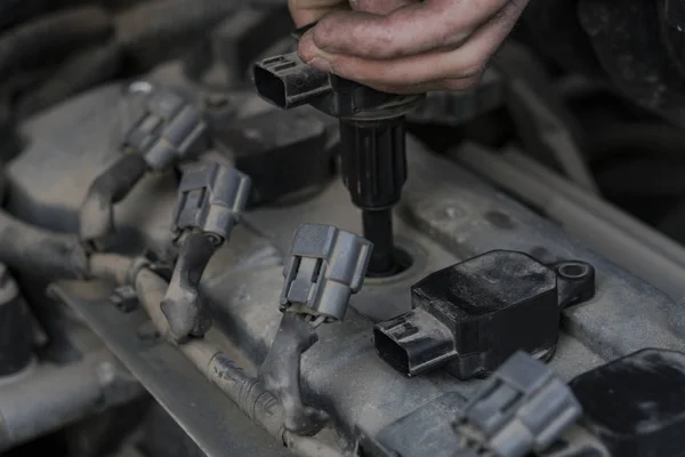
Please report the distance between the lens and the black ignition coil located at (357, 139). I need it in inches. Reply in plain English.
24.9 in from the camera.

What's the depth to the point at (19, 102) (inches)? Reply in plain English.
It's roughly 33.8 in from the lens.

Which is at a greater distance from the camera, the point at (412, 251) or the point at (400, 62)? Reply in plain English.
The point at (412, 251) is deeper.

Where along the depth axis is the point at (393, 265), counting from the camera (inches)? Reply in plain English.
26.8 in from the camera.

Report the point-to-point distance between the black ignition coil located at (357, 139) and the point at (393, 265). I need it in inches. Reply in plain English.
2.8 in or so.

